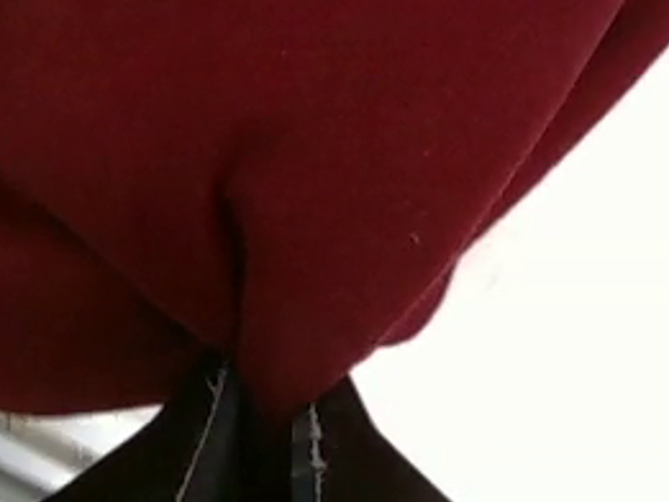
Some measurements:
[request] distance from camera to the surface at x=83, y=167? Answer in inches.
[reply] 5.3 in.
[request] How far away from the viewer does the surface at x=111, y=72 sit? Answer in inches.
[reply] Roughly 5.2 in.
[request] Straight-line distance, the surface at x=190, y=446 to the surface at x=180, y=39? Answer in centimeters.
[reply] ~5.7 cm
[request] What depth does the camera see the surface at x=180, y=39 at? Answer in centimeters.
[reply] Close to 13.2 cm.
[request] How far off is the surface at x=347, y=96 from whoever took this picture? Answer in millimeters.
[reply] Depth: 131 mm.
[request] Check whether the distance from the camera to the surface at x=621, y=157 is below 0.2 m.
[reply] No
